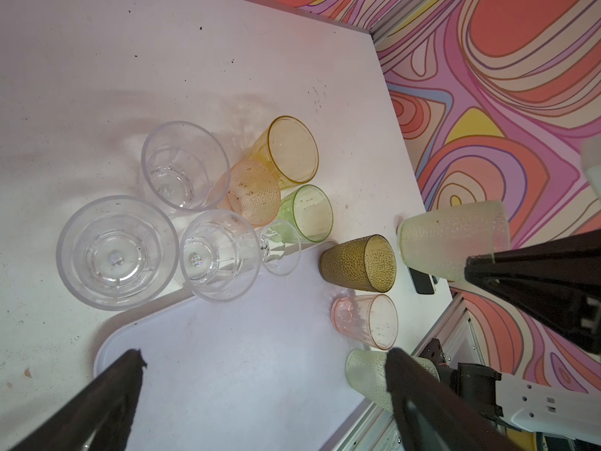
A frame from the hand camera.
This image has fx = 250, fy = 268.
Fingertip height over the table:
23 centimeters
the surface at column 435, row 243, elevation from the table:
20 centimeters
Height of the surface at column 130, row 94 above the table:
0 centimeters
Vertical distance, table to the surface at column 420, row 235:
19 centimeters
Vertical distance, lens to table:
31 centimeters
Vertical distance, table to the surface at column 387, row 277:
10 centimeters
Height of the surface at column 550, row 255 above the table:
27 centimeters
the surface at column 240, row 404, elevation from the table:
0 centimeters
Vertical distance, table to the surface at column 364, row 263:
10 centimeters
